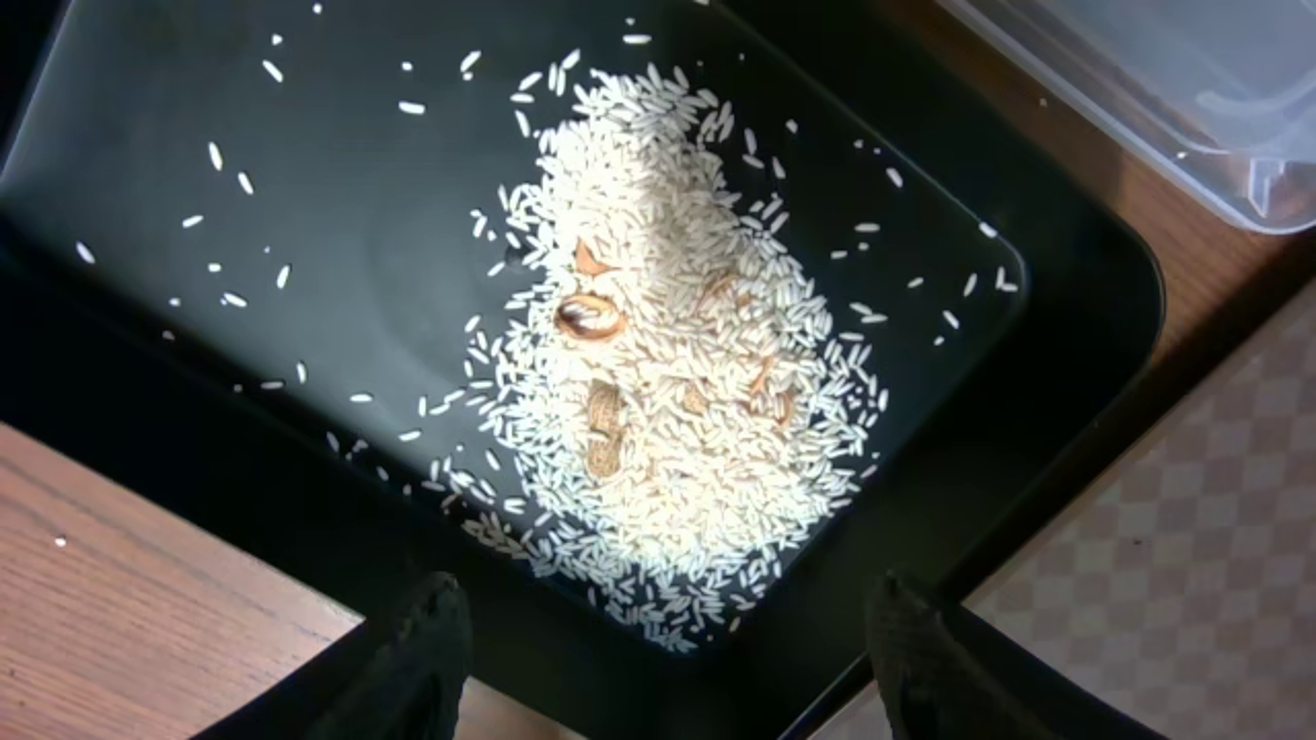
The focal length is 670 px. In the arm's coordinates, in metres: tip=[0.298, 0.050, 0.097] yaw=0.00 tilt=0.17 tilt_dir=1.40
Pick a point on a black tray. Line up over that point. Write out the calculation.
Black tray: at (216, 455)
Where the gripper would land: (650, 388)
Error right in the image ≈ -0.118 m
Error up in the image ≈ -0.016 m
Image right, in the arm's axes = (cos(yaw), sin(yaw)) = (cos(0.00), sin(0.00)) = (1.000, 0.000)
Image up, in the arm's axes = (-sin(yaw), cos(yaw)) = (0.000, 1.000)
Move = error right × image right + error up × image up = -0.118 × (1.000, 0.000) + (-0.016) × (0.000, 1.000) = (-0.118, -0.016) m
Goal = tip + move = (0.298, 0.050) + (-0.118, -0.016) = (0.180, 0.034) m
Distance to move = √((-0.118)² + (-0.016)²) = 0.119 m
Already lined up (within 0.02 m)? 0.119 ≥ 0.02, so no
